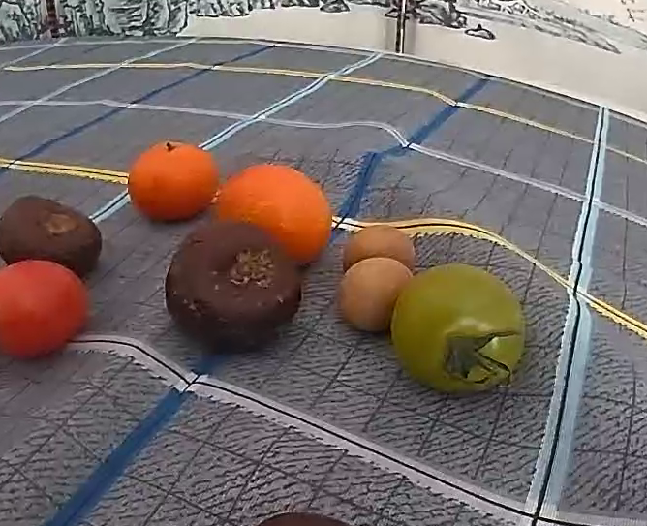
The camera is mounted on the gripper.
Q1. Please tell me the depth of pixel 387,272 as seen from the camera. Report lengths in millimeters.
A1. Somewhere near 186 millimeters.

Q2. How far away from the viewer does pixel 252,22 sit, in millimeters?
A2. Its depth is about 728 millimeters.

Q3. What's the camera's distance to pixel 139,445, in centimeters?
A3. Its depth is about 15.0 centimeters.

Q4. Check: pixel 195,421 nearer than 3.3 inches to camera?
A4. No.

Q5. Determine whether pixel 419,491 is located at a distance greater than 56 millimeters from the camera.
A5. Yes.

